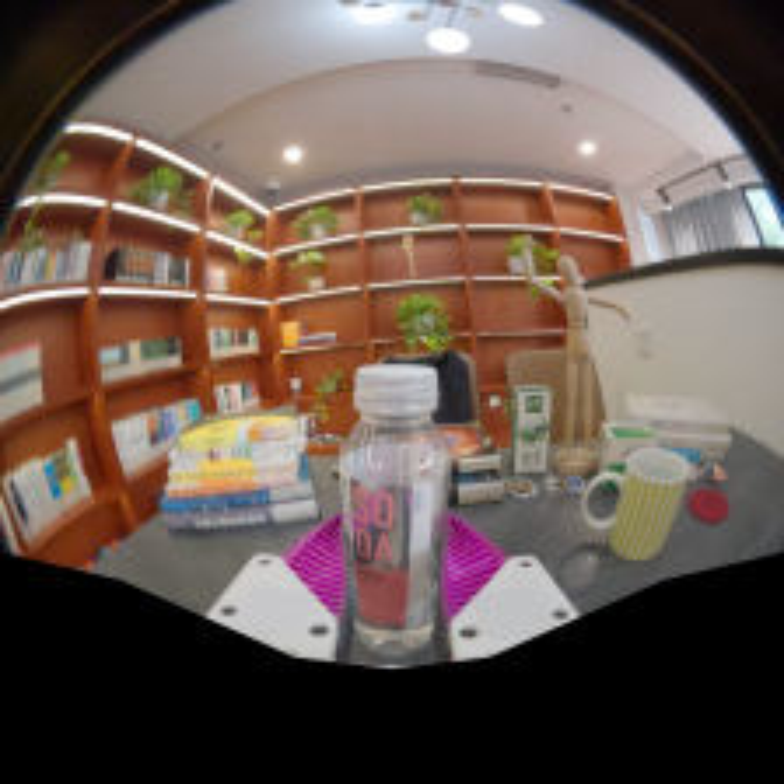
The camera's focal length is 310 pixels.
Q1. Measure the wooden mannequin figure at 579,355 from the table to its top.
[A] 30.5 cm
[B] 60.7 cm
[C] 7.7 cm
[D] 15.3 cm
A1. [A] 30.5 cm

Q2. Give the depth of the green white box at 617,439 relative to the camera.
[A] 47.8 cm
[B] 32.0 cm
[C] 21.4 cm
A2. [B] 32.0 cm

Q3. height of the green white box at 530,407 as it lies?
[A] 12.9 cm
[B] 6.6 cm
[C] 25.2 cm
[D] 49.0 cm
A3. [A] 12.9 cm

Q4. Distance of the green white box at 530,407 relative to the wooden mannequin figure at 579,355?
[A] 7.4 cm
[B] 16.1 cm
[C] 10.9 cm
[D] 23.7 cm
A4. [C] 10.9 cm

